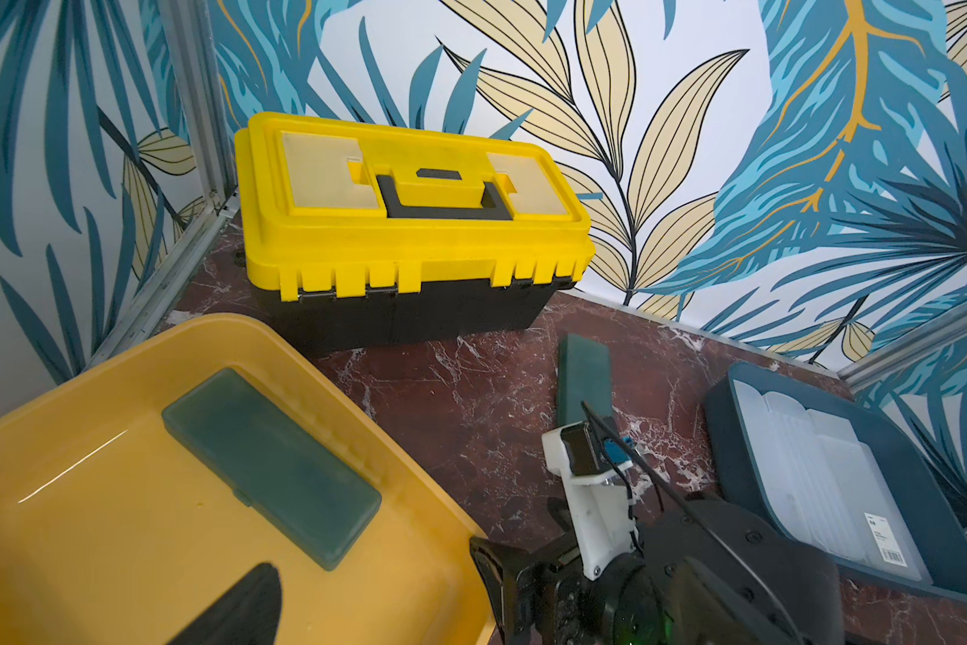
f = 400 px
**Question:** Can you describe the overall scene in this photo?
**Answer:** A yellow and black toolbox sits on a dark reddish marbled surface in front of walls covered in a leafy print. A yellow tray holding a dark green case is at the lower left, and a blue-grey bin with pale translucent items is at the right. Another green object lies near the middle, close to some black and white robot hardware.

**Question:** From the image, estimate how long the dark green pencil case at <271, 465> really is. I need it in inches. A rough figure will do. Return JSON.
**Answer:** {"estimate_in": 8}

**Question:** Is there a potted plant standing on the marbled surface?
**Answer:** No, there is no potted plant on the surface.

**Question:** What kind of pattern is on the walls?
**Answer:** The walls have a pattern of large teal and cream leaves on a white background.

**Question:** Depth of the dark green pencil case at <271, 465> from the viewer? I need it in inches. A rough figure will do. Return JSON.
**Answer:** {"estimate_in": 14}

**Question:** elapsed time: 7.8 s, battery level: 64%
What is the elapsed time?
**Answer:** The elapsed time is 7.8 s.

